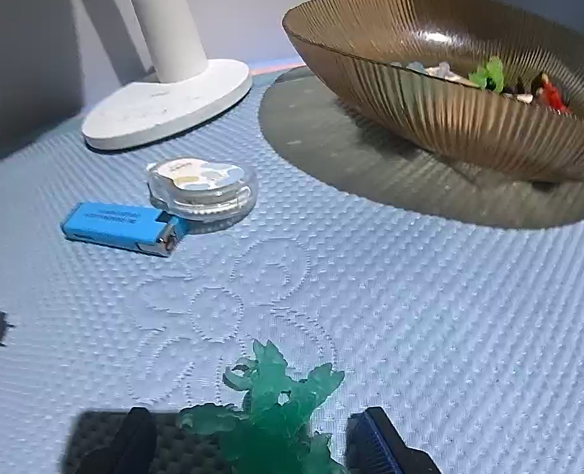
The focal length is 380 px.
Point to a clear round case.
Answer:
(201,183)

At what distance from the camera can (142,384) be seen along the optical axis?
0.133m

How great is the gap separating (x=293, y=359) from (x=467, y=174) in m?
0.145

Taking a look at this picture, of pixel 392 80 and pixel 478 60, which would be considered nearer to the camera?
pixel 392 80

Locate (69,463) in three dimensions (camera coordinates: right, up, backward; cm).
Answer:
(-8.7, -8.5, -10.9)

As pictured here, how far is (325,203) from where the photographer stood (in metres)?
0.193

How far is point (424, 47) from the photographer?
305mm

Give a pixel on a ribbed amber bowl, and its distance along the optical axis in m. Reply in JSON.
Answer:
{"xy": [462, 103], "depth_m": 0.131}

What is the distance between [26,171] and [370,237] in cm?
31.2

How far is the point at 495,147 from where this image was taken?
14.6 centimetres

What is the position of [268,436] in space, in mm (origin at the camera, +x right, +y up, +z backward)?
(-7, -62, -107)

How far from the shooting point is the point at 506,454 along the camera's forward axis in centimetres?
9.7

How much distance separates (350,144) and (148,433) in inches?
7.60

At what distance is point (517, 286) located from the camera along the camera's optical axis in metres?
0.144

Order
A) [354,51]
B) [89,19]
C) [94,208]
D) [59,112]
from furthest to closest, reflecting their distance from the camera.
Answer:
1. [59,112]
2. [89,19]
3. [354,51]
4. [94,208]

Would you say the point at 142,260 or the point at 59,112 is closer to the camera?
the point at 142,260

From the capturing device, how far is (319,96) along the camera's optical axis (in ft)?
0.910

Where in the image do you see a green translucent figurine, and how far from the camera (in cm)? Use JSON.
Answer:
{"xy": [278, 428], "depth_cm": 10.9}

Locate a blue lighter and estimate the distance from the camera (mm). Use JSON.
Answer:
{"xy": [118, 227], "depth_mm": 187}

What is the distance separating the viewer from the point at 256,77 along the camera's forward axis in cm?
32.5

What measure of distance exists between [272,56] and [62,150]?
0.233 m
